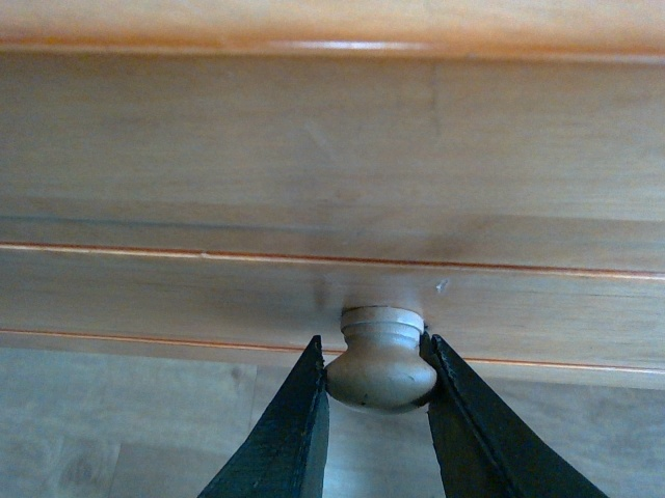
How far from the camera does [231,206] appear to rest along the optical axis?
0.067 meters

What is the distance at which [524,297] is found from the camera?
81mm

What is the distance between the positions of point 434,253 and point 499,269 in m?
0.012

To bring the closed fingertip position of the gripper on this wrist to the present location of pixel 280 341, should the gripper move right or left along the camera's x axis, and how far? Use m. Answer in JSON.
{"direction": "left", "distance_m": 0.024}

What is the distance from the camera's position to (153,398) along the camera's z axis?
0.432 m

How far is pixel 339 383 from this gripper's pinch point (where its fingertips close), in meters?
0.017

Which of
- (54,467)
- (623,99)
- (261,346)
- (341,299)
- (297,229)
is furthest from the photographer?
(54,467)

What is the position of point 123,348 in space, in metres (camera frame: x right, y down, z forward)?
(-0.074, 0.033, 0.146)

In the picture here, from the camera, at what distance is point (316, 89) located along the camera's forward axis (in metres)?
0.048

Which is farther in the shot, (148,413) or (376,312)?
(148,413)

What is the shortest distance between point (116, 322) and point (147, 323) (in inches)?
0.40

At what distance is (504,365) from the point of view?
0.129 m

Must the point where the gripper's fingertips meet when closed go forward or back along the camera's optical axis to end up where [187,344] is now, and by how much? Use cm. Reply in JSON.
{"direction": "forward", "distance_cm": 3.6}

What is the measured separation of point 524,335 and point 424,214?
0.185ft

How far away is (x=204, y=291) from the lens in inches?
3.31

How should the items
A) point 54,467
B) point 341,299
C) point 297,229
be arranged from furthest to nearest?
point 54,467 > point 341,299 > point 297,229

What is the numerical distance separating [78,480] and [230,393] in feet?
0.533

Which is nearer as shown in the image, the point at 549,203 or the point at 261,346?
the point at 549,203

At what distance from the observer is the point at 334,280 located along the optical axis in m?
0.079

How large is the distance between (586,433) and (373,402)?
0.432 metres

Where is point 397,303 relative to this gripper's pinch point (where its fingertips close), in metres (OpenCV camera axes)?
(0.006, -0.012, -0.012)

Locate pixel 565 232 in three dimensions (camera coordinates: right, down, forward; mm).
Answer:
(36, -3, 64)

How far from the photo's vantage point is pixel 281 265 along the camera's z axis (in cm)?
7.4

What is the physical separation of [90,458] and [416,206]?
476 millimetres

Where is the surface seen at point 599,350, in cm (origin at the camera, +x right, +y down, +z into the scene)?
(7.1, 2.6, 11.0)

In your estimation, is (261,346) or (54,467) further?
(54,467)

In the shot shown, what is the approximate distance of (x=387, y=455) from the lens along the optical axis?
1.317ft
